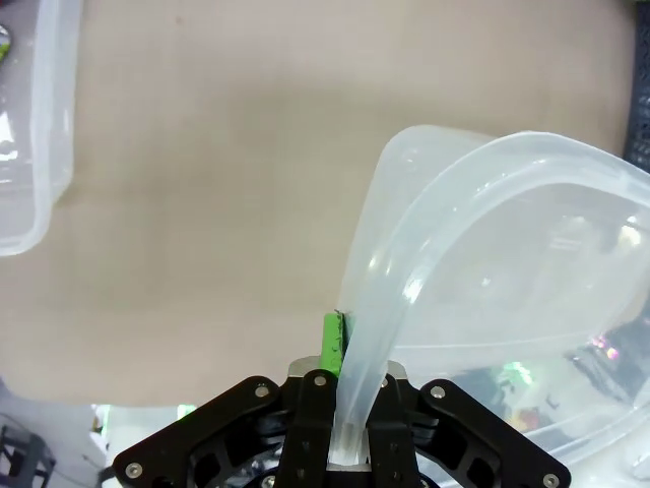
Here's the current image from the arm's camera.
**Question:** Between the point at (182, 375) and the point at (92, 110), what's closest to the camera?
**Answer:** the point at (92, 110)

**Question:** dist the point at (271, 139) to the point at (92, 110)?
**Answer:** 7 inches

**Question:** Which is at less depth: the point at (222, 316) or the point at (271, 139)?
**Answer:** the point at (271, 139)

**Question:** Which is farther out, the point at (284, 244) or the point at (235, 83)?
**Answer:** the point at (284, 244)

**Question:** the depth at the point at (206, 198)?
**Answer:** 13 inches

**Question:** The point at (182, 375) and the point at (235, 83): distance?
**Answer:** 13 inches

